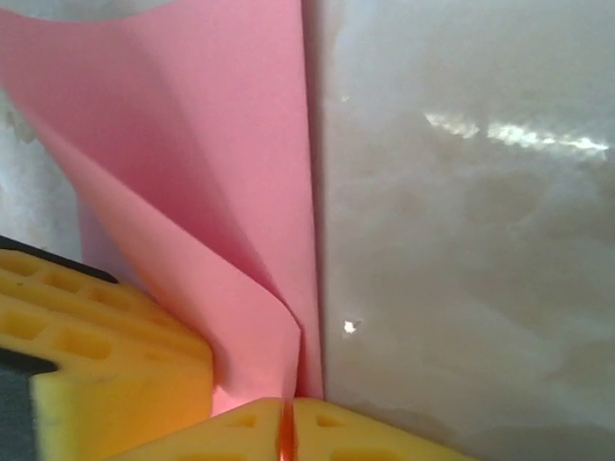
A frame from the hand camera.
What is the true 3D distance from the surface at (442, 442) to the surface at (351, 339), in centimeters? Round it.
2 centimeters
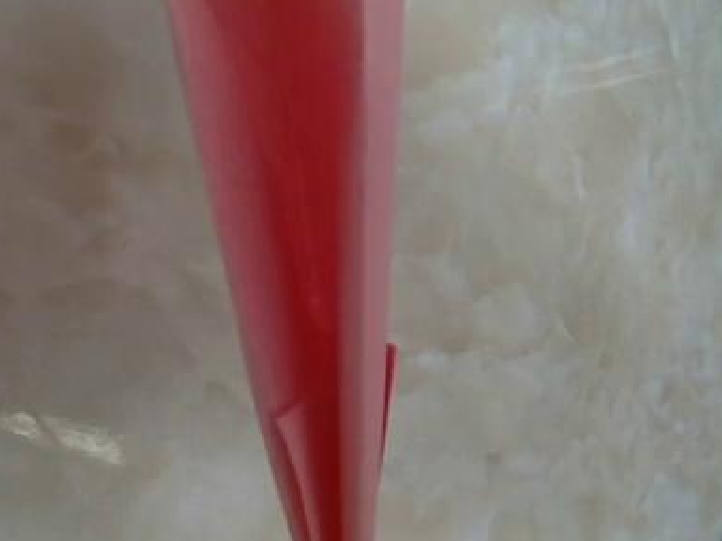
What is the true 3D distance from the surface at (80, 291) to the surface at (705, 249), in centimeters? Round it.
37 centimeters
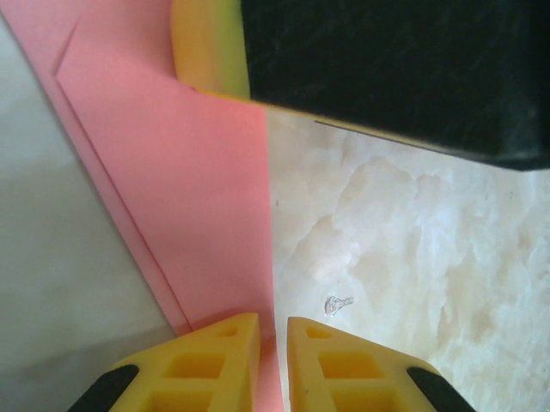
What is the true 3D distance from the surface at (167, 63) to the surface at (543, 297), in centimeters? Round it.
29 centimeters
